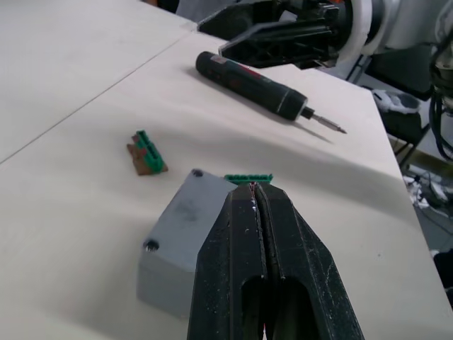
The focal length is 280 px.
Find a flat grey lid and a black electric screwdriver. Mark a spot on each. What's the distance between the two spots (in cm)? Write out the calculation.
Flat grey lid: at (190, 213), depth ≈ 15.4 cm
Black electric screwdriver: at (255, 77), depth ≈ 37.3 cm
Difference in the image plane ≈ 15.8 cm
Depth difference = 37.3 - 15.4 = 21.9 cm
Straight-line distance = √(difference in the image plane² + depth difference²) = √(15.8² + 21.9²) = 27.0 cm
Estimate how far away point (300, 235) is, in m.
0.065
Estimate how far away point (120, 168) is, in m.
0.234
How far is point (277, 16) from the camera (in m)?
0.248
